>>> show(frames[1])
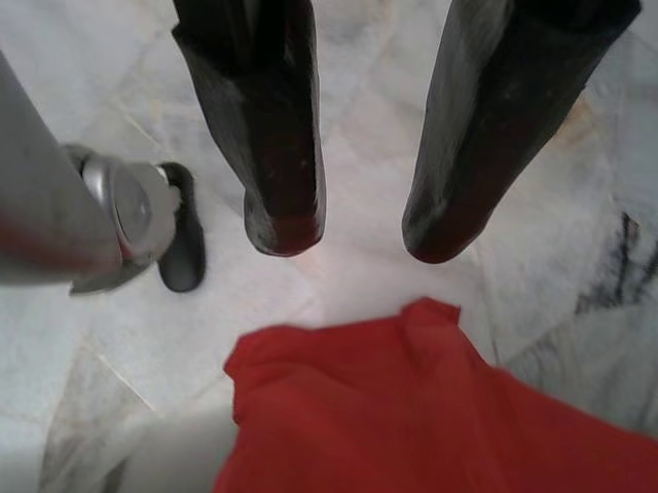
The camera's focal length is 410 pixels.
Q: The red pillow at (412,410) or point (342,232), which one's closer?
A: Closer: the red pillow at (412,410)
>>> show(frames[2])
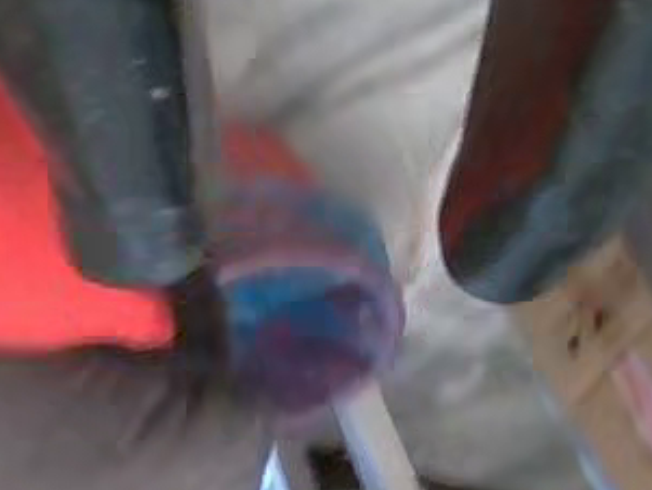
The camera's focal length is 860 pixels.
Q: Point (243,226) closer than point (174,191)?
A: No
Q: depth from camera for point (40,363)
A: About 15.6 inches.
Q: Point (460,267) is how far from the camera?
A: It's about 3.9 inches away.
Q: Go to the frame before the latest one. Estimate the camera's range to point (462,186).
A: I'd say 2.7 inches.
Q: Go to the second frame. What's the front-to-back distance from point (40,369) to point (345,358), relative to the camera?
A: About 20.0 inches further away.
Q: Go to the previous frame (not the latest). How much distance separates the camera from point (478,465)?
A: Around 8.7 inches.
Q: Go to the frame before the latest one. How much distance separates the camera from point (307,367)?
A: Point (307,367) sits about 17.0 inches away.
